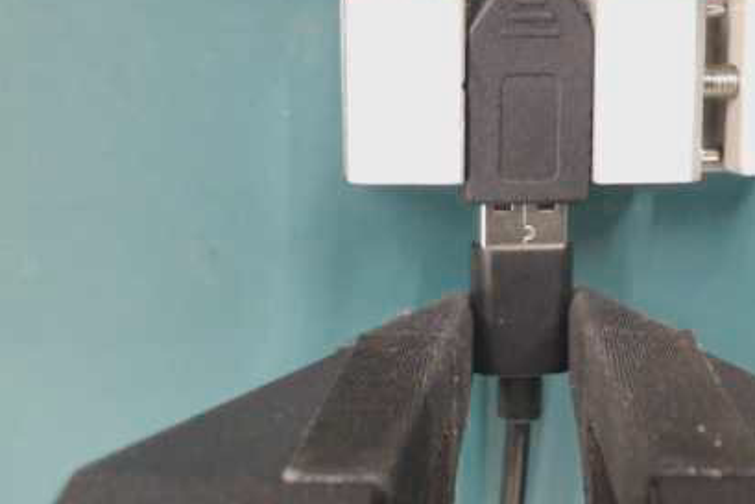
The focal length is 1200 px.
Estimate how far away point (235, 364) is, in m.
0.167
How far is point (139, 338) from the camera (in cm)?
16.4
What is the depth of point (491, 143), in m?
0.142
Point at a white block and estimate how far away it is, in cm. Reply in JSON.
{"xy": [401, 26], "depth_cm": 13.9}
